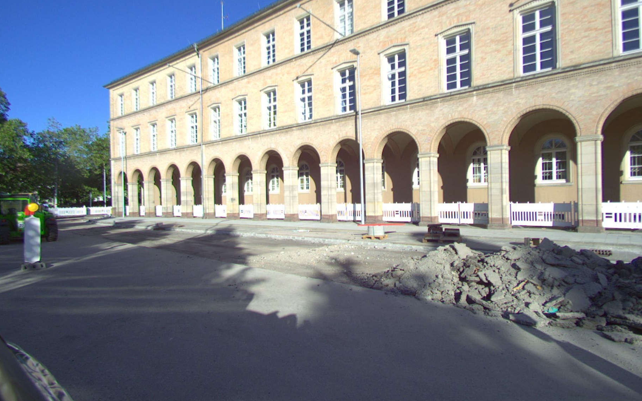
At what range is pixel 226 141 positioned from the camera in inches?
1035

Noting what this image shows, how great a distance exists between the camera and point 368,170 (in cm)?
1864

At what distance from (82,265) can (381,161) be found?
552 inches

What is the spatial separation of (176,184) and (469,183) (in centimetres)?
2856

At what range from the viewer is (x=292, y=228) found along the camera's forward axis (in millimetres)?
19028

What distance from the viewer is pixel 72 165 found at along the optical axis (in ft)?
174

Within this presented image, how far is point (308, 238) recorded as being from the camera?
15334 mm

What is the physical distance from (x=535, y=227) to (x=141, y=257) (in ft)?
47.5

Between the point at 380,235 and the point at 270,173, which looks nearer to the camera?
the point at 380,235

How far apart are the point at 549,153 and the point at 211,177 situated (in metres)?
23.1

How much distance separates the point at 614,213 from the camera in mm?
14565

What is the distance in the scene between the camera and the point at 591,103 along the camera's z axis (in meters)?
12.5

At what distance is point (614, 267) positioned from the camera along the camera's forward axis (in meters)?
4.78

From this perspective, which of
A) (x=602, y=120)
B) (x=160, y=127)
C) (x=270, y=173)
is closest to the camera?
(x=602, y=120)

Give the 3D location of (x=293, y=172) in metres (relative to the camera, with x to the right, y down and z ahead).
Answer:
(-1.74, -1.70, 22.43)

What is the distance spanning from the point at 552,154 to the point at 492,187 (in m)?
4.44

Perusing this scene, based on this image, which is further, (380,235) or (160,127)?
(160,127)

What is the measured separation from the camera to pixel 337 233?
16237 millimetres

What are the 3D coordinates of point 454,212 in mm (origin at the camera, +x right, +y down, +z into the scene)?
(6276, 542, 16696)

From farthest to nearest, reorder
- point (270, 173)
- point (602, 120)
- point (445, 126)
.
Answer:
point (270, 173) > point (445, 126) > point (602, 120)

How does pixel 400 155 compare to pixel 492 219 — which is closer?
pixel 492 219

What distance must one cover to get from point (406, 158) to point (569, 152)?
7.81 meters

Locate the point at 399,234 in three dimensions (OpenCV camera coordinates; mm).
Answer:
(3268, 1386, 14713)
